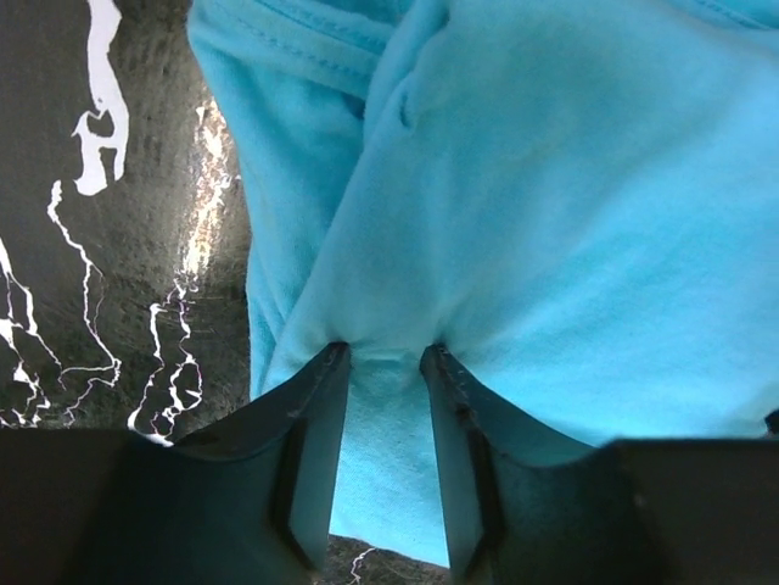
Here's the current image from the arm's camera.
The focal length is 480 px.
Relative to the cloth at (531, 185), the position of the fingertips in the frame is lower.
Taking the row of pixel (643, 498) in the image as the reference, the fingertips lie above it.
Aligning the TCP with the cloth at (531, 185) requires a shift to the right.
